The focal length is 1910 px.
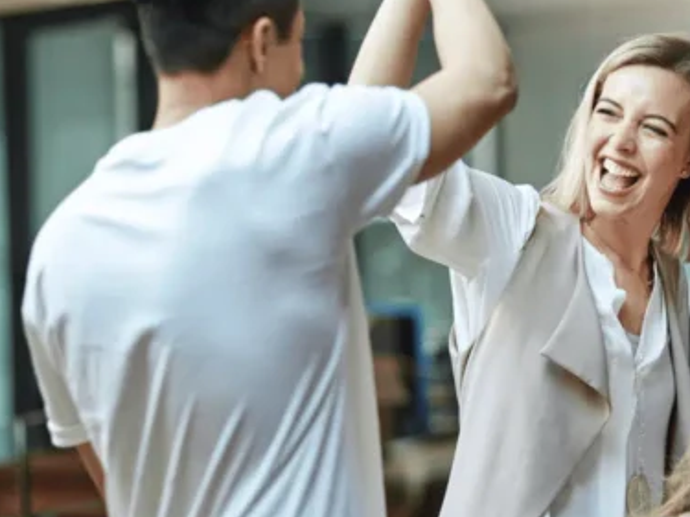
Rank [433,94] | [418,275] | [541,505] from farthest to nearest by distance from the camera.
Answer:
[418,275] > [541,505] > [433,94]

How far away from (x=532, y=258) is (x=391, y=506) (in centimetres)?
162

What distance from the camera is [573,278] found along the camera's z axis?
3064 mm

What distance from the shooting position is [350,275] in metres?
2.14

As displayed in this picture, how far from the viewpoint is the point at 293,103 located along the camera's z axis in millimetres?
2058

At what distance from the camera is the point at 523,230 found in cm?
306

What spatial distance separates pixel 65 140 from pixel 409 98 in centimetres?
251

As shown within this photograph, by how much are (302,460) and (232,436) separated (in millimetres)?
80

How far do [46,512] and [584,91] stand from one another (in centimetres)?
171

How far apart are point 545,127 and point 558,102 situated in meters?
0.06

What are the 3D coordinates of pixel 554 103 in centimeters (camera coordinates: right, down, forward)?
(42, -31, 385)

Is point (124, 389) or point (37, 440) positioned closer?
point (124, 389)

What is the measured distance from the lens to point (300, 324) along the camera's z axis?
81.4 inches

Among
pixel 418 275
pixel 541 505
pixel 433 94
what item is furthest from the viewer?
pixel 418 275

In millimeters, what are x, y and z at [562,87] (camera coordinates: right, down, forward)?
(440, -347, 3855)

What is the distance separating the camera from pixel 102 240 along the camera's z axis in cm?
210

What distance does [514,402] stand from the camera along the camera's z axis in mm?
3067

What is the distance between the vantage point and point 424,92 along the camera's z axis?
208 centimetres

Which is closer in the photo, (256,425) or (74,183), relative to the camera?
(256,425)

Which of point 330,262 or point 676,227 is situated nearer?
point 330,262

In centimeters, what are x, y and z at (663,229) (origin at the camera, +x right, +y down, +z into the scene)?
(54, -5, 323)

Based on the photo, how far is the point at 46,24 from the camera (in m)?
4.39

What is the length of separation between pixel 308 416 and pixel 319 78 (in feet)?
7.67
